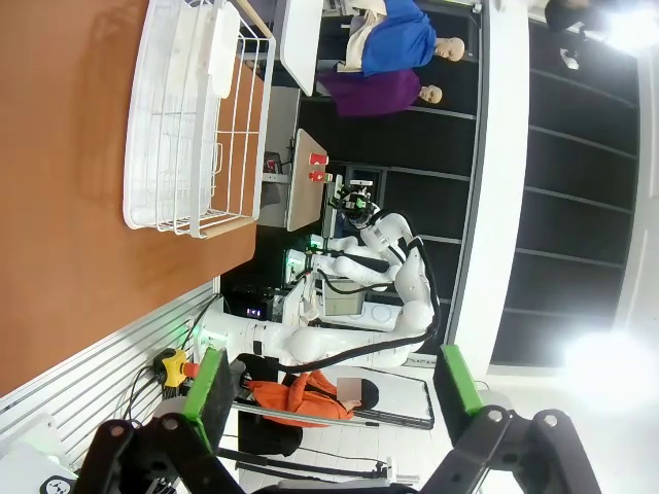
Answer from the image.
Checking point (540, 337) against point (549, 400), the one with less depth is point (549, 400).
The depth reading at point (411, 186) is 16.2 ft.
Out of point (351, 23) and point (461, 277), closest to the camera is point (351, 23).
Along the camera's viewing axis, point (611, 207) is 13.9 ft out.
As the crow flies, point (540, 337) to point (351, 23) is 15.3 ft.
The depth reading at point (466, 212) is 16.0 ft.
